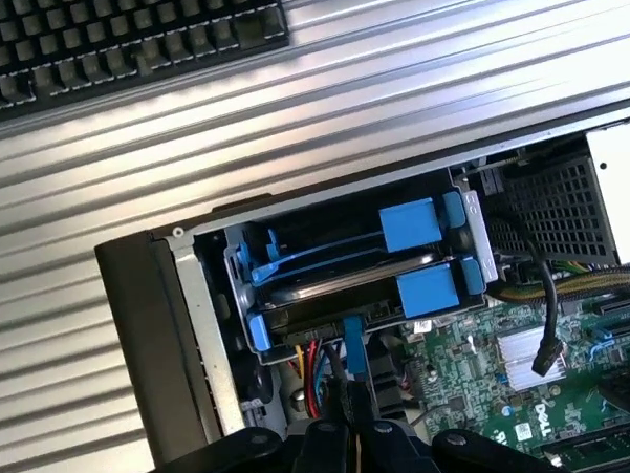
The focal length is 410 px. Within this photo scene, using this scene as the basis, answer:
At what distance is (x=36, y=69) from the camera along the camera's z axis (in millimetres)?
322

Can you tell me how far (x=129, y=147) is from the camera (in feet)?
1.17

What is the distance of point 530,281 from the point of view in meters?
0.33

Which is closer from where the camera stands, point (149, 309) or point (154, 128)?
point (149, 309)

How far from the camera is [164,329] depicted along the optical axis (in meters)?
0.18

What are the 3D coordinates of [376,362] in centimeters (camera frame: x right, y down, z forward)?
(3.9, 7.9, 25.8)

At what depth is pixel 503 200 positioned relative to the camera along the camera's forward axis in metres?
0.28

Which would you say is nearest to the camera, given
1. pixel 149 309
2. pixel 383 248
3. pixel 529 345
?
pixel 149 309

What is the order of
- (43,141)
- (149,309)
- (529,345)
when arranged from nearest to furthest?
(149,309) → (529,345) → (43,141)

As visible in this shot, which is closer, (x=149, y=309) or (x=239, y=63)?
(x=149, y=309)

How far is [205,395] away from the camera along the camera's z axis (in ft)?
0.60

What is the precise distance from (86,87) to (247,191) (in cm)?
15.6

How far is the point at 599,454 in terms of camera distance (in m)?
0.31

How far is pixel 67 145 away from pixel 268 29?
201 millimetres

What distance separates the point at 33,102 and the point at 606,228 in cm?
40.9

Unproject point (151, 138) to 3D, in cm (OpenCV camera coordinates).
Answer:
(-14.2, -8.5, 35.8)

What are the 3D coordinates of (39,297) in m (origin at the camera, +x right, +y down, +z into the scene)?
(-0.244, 0.054, 0.359)

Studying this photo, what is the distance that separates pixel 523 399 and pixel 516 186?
0.18 metres

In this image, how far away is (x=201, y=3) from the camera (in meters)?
0.32

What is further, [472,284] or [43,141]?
[43,141]

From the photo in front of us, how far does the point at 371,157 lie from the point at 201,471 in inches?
12.05

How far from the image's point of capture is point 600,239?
19.6cm

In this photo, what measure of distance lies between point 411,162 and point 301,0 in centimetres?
25.1
